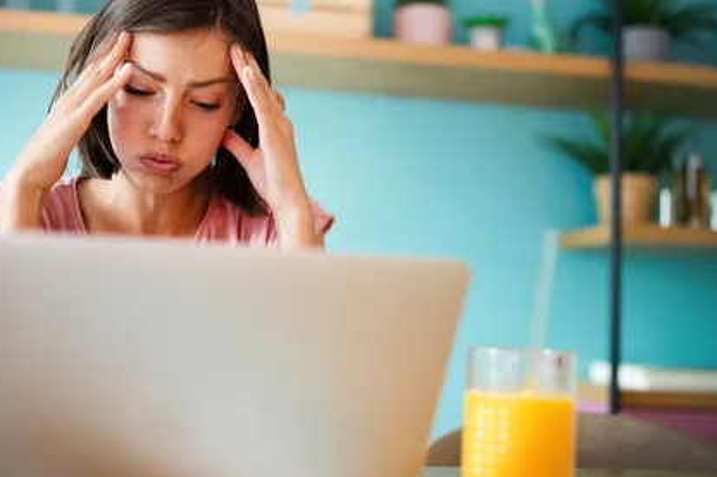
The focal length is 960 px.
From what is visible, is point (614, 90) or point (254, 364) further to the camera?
point (614, 90)

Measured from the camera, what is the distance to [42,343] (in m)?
0.48

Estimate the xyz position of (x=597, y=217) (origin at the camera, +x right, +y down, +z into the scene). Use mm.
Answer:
(620, -54, 2507)

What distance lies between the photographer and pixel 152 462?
0.52 metres

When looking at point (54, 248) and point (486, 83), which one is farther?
point (486, 83)

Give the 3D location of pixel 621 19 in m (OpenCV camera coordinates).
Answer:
(0.61, -0.51, 2.23)

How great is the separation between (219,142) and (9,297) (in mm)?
789

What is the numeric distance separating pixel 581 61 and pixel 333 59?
58 centimetres

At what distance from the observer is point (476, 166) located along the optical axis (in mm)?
2476

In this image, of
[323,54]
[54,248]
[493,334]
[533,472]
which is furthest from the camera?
[493,334]

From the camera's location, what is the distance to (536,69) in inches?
86.5

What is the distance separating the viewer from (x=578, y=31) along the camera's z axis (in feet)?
8.33

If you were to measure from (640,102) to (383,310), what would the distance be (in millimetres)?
2115

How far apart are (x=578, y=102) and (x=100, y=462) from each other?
2135 mm

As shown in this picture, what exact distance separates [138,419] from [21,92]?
1.89 meters

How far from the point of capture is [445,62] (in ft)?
7.05

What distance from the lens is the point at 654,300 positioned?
2558 mm

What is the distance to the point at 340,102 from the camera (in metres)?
2.40

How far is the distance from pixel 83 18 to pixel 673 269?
64.2 inches

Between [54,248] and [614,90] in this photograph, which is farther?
[614,90]

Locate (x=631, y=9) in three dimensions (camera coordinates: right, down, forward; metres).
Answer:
(0.67, -0.56, 2.35)

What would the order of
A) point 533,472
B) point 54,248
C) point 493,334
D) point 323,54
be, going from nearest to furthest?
point 54,248, point 533,472, point 323,54, point 493,334

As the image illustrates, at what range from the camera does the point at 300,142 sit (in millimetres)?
2380
